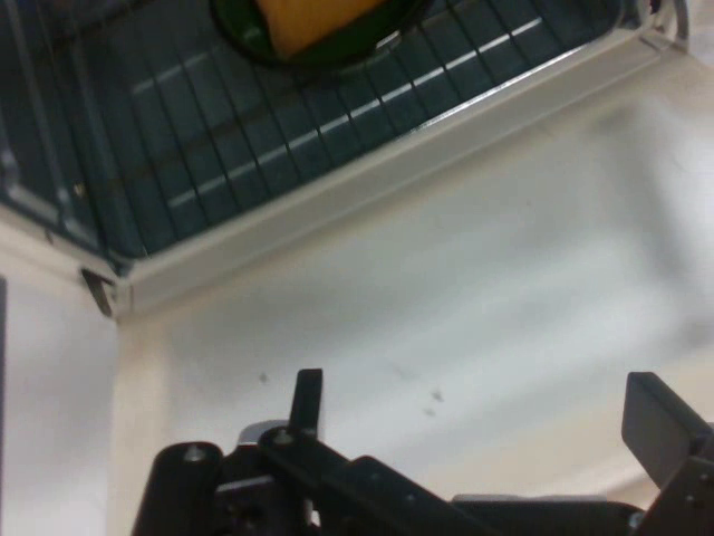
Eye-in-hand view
Between pixel (x=224, y=55) and pixel (x=613, y=248), how far is it? (in cm) Reply in plain English.
=> The direct distance between pixel (x=613, y=248) and pixel (x=224, y=55) works out to 33 cm.
From this vantage point, how far off is pixel (x=475, y=455)? (in cm) Reply in plain English.
=> The z-distance from the camera to pixel (x=475, y=455) is 42 cm.
How far does the camera sit from pixel (x=190, y=232)? (in cm) Reply in plain English.
=> Relative to the camera, pixel (x=190, y=232) sits at a depth of 50 cm.
camera to pixel (x=224, y=55) distance pls
(in cm) Reply in plain English.
=> Relative to the camera, pixel (x=224, y=55) sits at a depth of 55 cm.
How far does pixel (x=613, y=248) lie from the point of view of this shot? (in cm) Reply in plain English.
=> Pixel (x=613, y=248) appears at a camera distance of 43 cm.
Let me know the depth of pixel (x=36, y=351). (in cm) Reply in plain English.
=> Pixel (x=36, y=351) lies at roughly 50 cm from the camera.
How far from pixel (x=475, y=455) is pixel (x=289, y=315)? (in cm) Reply in plain English.
=> The 3D distance between pixel (x=289, y=315) and pixel (x=475, y=455) comes to 15 cm.
Guess how far pixel (x=289, y=315) is from the lens. (in cm) Reply in plain English.
=> The camera is separated from pixel (x=289, y=315) by 47 cm.
